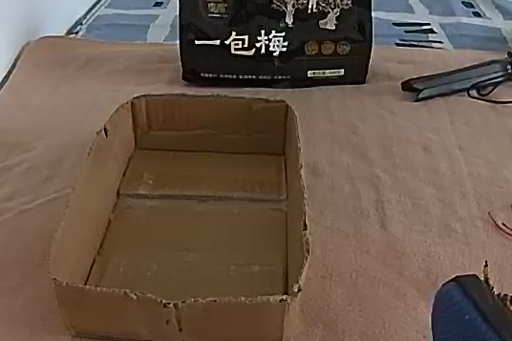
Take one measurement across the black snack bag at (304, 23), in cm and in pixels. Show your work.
Physical size ~ 23.2 cm
Endpoints: (180, 23), (372, 23)
Size in the image = 372 - 180 = 192 px
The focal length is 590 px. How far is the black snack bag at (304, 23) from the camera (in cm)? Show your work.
Depth = focal length * physical size / size in the image = 590 * 23.2 / 192 = 71.3 cm
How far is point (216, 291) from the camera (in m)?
0.427
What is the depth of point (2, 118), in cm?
66.9
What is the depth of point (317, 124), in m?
0.635
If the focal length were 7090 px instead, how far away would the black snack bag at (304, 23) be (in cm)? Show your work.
Depth = focal length * physical size / size in the image = 7090 * 23.2 / 192 = 856.7 cm
